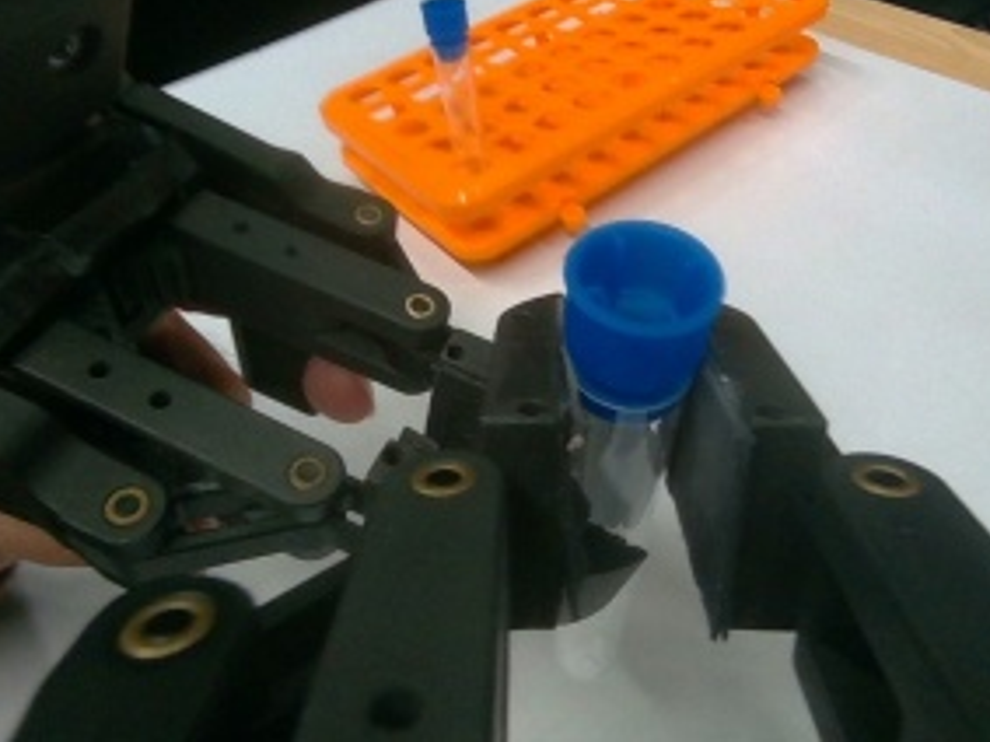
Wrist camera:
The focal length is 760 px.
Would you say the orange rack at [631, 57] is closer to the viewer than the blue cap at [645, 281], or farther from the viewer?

farther

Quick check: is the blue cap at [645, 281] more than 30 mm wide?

no

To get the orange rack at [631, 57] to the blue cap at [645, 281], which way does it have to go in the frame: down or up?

down

